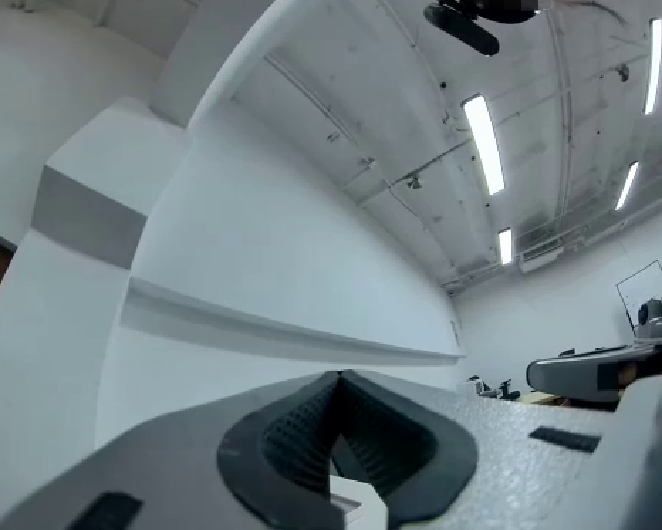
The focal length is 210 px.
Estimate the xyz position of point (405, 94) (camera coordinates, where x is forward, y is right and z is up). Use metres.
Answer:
(1.629, 0.682, 1.582)

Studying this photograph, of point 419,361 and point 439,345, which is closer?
point 419,361

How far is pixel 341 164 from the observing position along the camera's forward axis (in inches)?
80.88

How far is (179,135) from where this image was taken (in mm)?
754

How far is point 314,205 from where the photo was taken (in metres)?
1.726

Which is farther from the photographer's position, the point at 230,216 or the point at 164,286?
the point at 230,216

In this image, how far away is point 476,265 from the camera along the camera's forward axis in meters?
4.246

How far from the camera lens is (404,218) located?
276.3cm

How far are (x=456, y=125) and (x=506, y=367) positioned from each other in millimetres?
4820

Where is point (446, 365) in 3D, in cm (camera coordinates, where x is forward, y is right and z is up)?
(333.1, 205.0, -179.3)

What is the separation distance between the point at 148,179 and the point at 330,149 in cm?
167.0

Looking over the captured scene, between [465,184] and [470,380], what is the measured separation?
389.0 cm

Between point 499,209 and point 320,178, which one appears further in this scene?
point 499,209

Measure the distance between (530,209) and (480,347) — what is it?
3.138 metres

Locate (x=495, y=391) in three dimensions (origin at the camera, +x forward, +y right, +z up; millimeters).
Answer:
(2756, 2742, -2119)

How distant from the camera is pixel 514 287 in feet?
13.496

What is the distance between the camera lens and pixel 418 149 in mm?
2130

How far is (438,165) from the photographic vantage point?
7.522 feet

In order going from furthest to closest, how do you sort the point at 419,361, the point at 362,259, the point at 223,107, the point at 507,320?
the point at 507,320 > the point at 419,361 > the point at 362,259 > the point at 223,107

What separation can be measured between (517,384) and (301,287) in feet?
17.050

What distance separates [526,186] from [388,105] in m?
2.749

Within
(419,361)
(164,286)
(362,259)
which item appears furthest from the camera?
(419,361)

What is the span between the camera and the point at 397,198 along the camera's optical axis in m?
2.305
